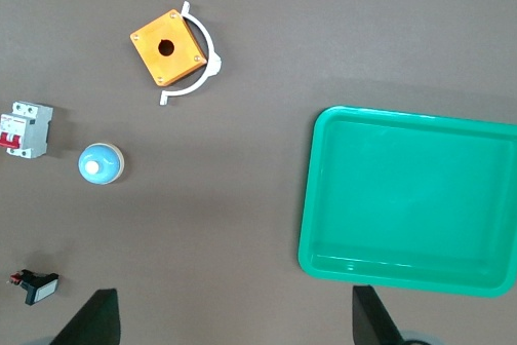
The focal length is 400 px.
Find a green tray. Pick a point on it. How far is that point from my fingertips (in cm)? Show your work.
Where the fingertips would meet: at (235, 294), depth ~ 16.4 cm
Green tray: at (420, 199), depth ~ 60.7 cm
Ahead = object depth - fingertip depth = 60.7 - 16.4 = 44.3 cm
Right of the fingertips ~ 25.3 cm
Down from the fingertips ~ 1.7 cm
Total distance = sqrt(ahead**2 + right**2 + down**2) = sqrt(44.3**2 + 25.3**2 + 1.7**2) = 51.0 cm
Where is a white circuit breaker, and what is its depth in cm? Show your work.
Position in the image: (24, 127)
Edge pixels: (19, 156), (29, 103)
Span in pixels = sqrt((29 - 19)**2 + (156 - 103)**2) = 54 px
Physical span ~ 7.8 cm
Distance from the camera = focal length * physical span / span in pixels = 400 * 7.8 / 54 = 57.8 cm
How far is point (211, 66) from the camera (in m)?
0.575
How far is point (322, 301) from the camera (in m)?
0.636
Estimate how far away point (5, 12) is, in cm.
58.8
